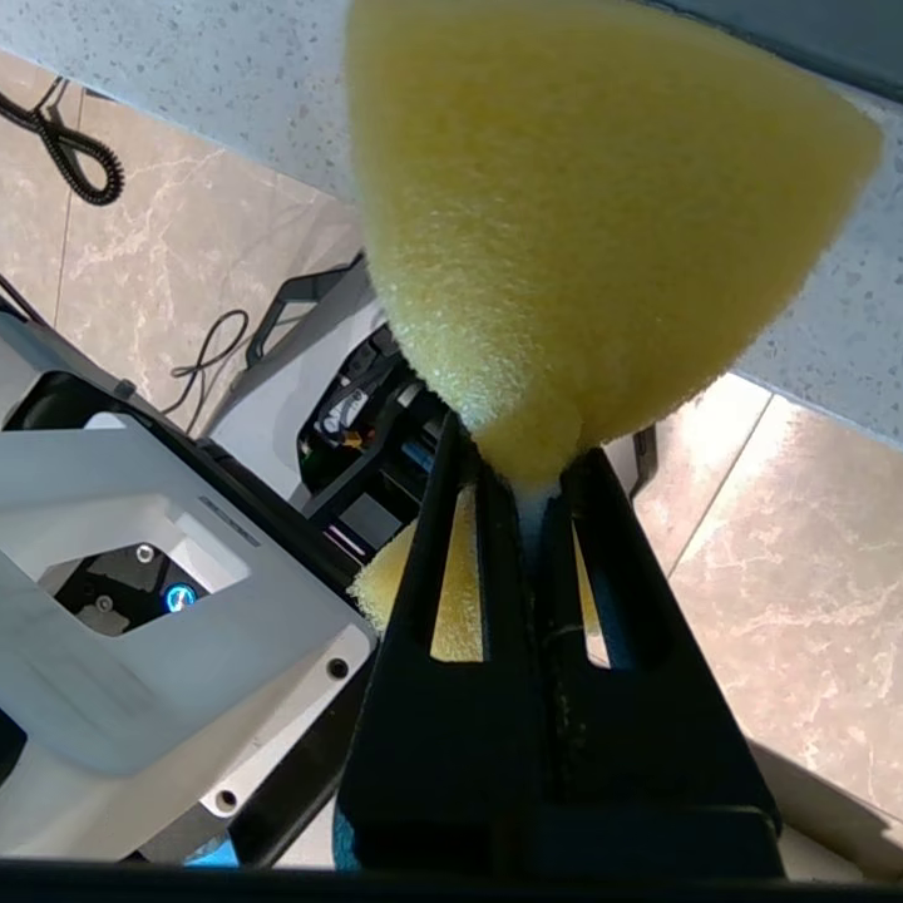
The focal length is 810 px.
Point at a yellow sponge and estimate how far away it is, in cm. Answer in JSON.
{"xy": [611, 167], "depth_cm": 8.4}
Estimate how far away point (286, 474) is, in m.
1.162
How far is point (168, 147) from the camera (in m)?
1.343
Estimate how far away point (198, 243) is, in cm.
137.8
